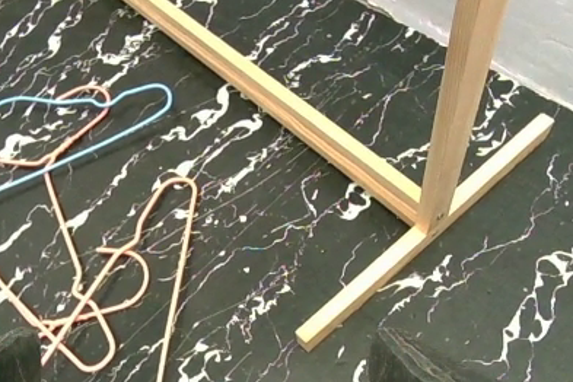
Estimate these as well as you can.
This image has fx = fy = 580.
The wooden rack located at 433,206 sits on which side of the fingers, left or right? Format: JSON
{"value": "right"}
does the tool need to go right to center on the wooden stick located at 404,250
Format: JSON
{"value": true}
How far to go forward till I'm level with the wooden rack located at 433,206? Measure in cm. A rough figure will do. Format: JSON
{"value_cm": 21}
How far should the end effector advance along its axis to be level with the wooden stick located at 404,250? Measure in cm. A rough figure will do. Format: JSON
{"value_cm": 20}
